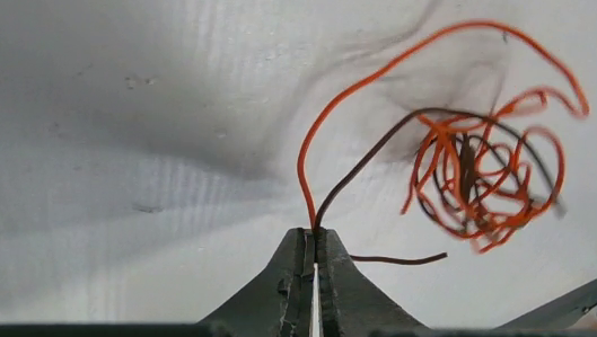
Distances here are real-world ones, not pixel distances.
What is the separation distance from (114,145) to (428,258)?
17.9 cm

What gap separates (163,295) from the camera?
0.167 meters

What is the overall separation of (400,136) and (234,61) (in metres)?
0.074

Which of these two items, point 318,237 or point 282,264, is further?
point 318,237

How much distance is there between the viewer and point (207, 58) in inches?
4.64

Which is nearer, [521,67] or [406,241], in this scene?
[521,67]

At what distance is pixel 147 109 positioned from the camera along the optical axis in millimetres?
119

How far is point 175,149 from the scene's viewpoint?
131mm

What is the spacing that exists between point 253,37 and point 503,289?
312mm

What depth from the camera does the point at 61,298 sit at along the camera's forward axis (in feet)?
0.476

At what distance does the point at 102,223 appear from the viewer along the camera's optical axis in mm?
135

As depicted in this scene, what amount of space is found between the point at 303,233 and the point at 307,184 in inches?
1.28

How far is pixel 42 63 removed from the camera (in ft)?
0.333

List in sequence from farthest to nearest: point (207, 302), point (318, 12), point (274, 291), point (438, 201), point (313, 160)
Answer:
point (438, 201), point (207, 302), point (313, 160), point (318, 12), point (274, 291)

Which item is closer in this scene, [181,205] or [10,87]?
[10,87]

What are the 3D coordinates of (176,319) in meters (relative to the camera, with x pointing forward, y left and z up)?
(0.178, 0.044, -0.055)

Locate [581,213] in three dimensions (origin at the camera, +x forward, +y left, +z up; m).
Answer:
(0.332, -0.200, -0.032)

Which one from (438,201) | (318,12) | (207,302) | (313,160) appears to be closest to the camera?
(318,12)

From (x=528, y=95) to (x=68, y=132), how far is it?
170 mm

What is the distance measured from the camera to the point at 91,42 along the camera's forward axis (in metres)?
0.103

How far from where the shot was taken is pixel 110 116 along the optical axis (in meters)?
0.116

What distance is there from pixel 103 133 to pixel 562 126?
0.208 metres

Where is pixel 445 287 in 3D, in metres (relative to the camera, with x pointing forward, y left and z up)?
(0.292, -0.090, -0.073)
